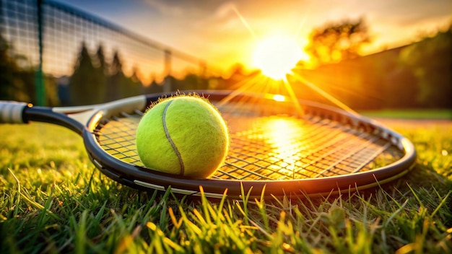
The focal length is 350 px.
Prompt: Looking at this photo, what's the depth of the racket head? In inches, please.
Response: 13.6 inches

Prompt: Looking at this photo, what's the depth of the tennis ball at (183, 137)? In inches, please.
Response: 9.4 inches

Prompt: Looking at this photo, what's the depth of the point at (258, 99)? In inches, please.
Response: 19.6 inches

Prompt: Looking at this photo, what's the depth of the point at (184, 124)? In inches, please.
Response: 9.5 inches

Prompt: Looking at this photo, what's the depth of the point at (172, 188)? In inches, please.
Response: 9.2 inches

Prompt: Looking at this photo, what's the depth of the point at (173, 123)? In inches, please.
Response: 9.5 inches

